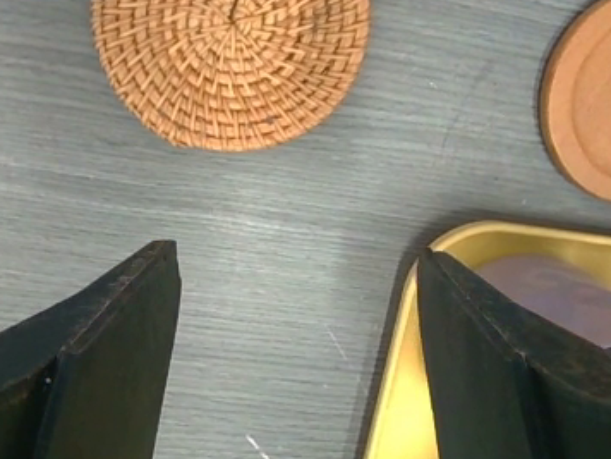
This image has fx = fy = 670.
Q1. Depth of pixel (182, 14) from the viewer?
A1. Approx. 0.233 m

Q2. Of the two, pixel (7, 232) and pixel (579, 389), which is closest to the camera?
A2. Pixel (579, 389)

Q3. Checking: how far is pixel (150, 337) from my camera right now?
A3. Approx. 0.123 m

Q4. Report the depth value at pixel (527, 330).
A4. Approx. 0.096 m

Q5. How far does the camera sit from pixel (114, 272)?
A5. Approx. 0.124 m

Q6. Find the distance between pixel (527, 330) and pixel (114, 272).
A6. Approx. 0.072 m

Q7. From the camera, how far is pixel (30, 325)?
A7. Approx. 0.097 m

